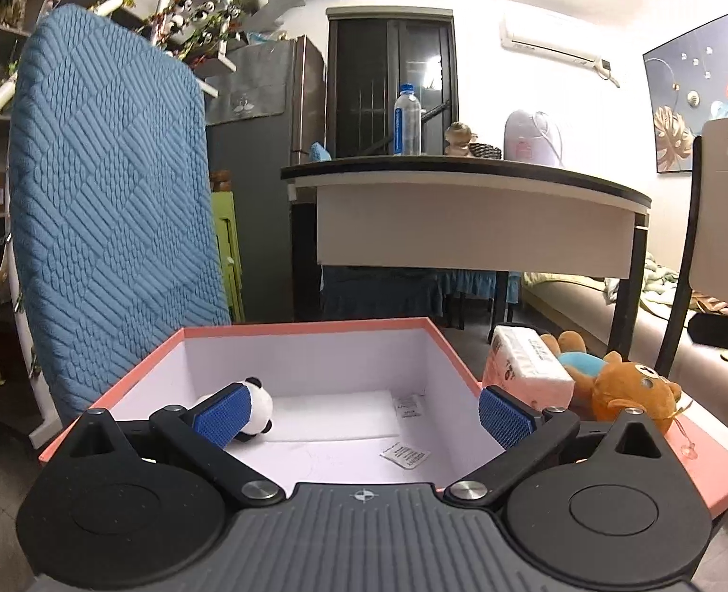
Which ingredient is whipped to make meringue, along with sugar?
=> Egg whites
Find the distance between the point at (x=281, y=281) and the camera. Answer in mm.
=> 1879 mm
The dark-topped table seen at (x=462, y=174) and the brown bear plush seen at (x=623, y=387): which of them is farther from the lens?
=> The dark-topped table
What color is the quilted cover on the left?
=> Blue
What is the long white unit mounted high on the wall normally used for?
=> Cooling the room
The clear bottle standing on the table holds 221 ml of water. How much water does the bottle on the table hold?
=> 221 ml
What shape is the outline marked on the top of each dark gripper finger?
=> Round
